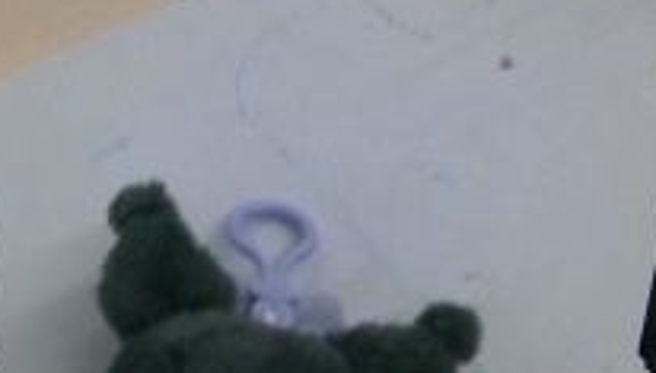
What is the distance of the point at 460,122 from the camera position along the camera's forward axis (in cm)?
24.2

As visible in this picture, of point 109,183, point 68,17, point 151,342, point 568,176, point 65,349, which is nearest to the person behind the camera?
point 151,342

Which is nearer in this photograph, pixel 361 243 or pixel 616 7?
pixel 361 243

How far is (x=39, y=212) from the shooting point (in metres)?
0.202

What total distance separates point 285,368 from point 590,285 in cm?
11.6

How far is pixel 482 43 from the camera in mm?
263

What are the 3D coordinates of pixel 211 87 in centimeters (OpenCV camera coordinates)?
(-4.0, -3.4, 23.5)

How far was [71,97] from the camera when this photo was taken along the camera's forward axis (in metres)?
0.225

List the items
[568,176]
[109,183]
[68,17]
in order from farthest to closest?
[68,17] > [568,176] > [109,183]

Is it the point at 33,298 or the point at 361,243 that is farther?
the point at 361,243

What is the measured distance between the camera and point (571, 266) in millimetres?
219

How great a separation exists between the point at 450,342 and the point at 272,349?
5.0cm

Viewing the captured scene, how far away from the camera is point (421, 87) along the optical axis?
0.248 meters

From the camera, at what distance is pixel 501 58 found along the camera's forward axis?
0.260m

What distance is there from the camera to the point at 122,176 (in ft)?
0.696

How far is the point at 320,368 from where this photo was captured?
5.70 inches

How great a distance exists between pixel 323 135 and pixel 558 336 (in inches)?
3.68

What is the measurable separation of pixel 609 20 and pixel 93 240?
20.9 cm

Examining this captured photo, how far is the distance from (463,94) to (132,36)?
0.390 ft

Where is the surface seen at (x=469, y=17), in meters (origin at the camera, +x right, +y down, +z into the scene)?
(0.053, -0.064, 0.269)

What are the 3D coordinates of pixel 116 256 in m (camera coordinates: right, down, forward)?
(-0.051, 0.017, 0.163)

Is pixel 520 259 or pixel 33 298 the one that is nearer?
pixel 33 298
